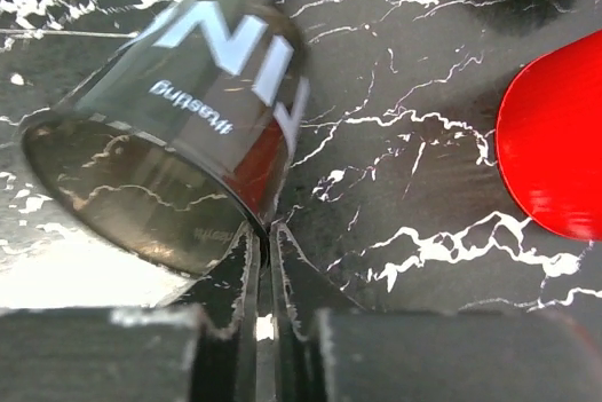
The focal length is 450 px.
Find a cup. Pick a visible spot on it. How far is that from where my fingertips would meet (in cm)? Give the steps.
Where the fingertips would meet: pixel (264, 234), depth ≈ 14.9 cm
Cup: pixel (195, 84), depth ≈ 12.4 cm
Forward = object depth − fingertip depth = 12.4 − 14.9 = -2.5 cm
Right of the fingertips ≈ -1.9 cm
Down from the fingertips ≈ -4.5 cm
Total distance = √(forward² + right² + down²) = √((-2.5)² + (-1.9)² + (-4.5)²) = 5.5 cm
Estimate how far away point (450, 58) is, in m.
0.239
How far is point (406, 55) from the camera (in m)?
0.236
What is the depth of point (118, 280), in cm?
21.3
